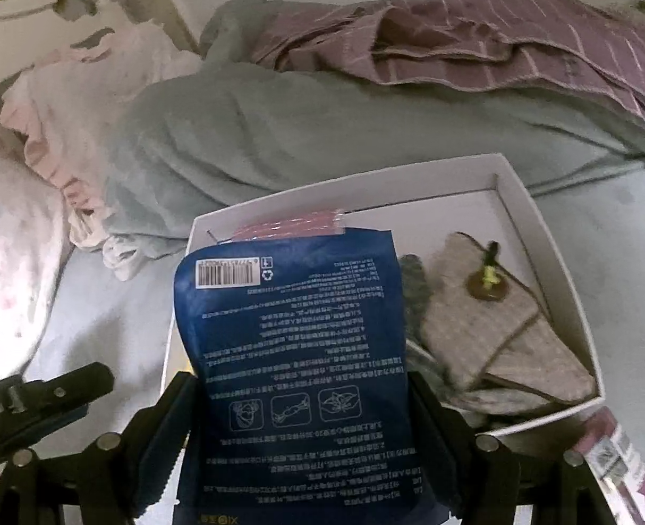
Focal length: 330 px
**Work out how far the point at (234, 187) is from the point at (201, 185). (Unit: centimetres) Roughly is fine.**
3 centimetres.

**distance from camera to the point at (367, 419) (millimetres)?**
95 millimetres.

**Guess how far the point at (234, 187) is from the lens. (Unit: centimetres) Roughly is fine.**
29 centimetres.

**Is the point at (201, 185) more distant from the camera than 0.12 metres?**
Yes.

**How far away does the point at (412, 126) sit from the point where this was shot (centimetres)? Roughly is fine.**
24 centimetres.

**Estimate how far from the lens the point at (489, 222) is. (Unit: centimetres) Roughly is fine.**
23 centimetres.

